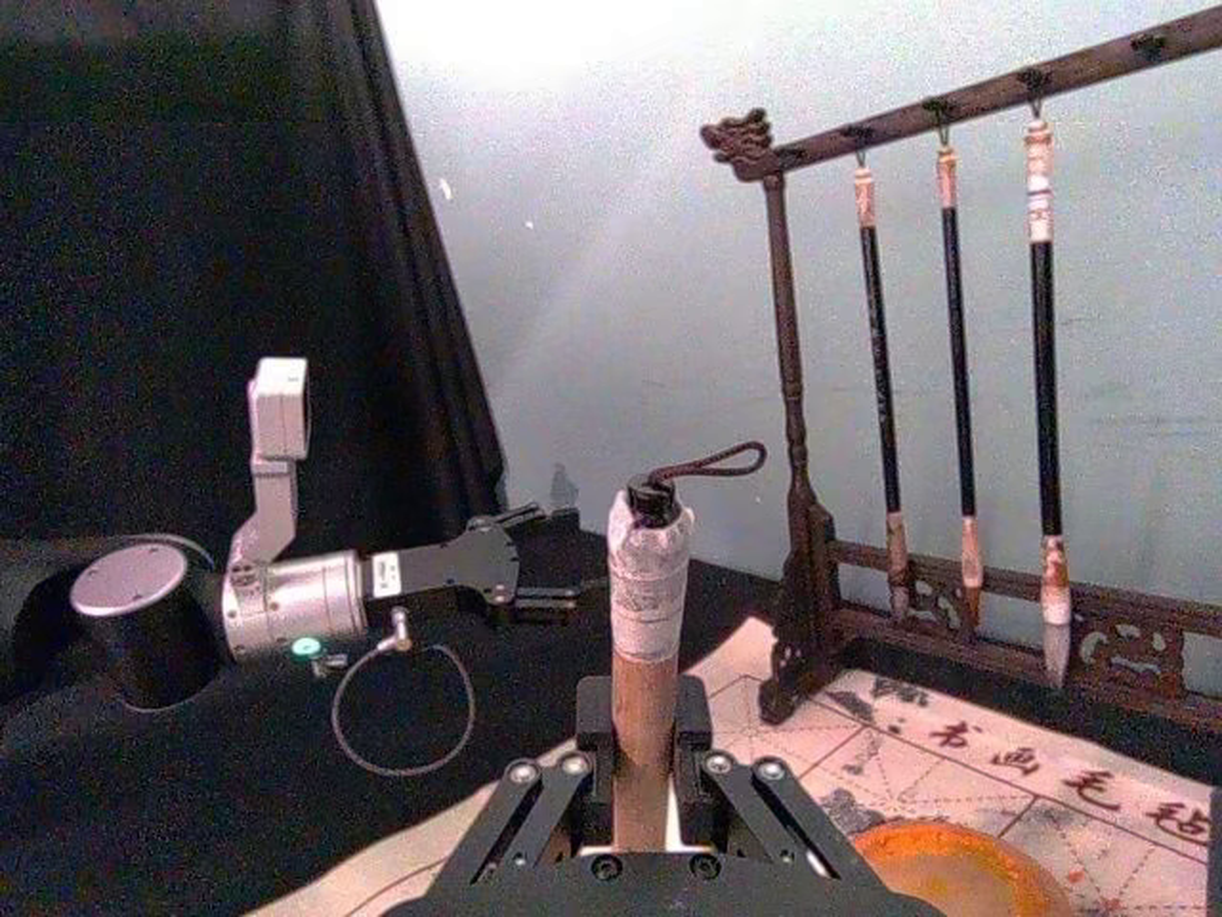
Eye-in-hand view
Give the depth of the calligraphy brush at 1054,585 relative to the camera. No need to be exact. 0.35 metres
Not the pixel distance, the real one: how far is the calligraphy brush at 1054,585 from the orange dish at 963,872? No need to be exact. 0.14 metres
